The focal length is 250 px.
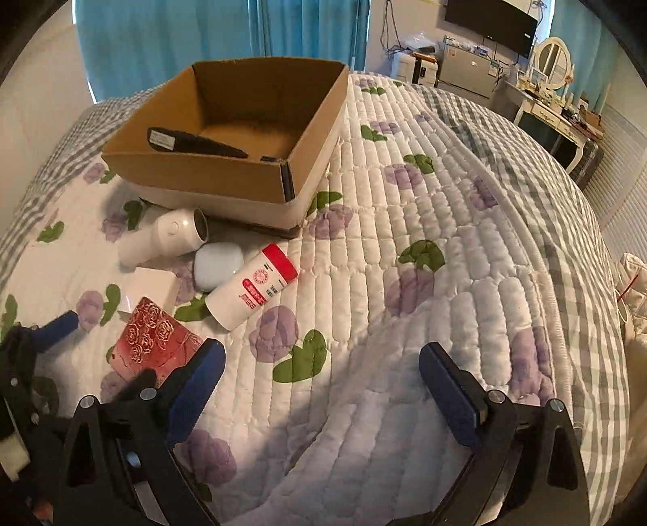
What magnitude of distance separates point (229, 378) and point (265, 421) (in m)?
0.043

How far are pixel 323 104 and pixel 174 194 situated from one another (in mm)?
156

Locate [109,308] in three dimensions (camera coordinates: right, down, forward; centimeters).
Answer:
(-21.5, 3.8, 18.0)

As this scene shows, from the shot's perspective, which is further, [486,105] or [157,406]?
[486,105]

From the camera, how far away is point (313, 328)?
0.189 meters

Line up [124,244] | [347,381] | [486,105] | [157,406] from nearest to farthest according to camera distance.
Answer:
[157,406] < [347,381] < [124,244] < [486,105]

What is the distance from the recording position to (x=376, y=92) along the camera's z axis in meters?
0.354

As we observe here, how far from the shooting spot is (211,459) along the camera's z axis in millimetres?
122

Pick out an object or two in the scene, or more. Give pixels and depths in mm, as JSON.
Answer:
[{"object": "white box", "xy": [149, 289], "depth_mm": 182}, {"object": "floral quilt", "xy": [425, 226], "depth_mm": 196}, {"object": "pale blue case", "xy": [216, 265], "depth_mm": 210}, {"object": "red embossed box", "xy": [155, 344], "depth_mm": 151}, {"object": "black remote", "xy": [194, 144], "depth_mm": 168}, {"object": "open cardboard box", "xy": [210, 170], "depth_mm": 158}]

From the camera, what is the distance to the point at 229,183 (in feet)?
0.556

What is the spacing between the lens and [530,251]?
0.355 ft

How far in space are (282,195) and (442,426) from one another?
167mm

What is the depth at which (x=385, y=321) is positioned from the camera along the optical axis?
0.565 feet

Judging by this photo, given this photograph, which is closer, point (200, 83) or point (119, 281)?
point (119, 281)

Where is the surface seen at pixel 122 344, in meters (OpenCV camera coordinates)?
(-0.161, 0.058, 0.145)

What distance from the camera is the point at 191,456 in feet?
0.395

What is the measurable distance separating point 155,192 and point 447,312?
0.270 metres

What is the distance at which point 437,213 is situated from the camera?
0.193 meters
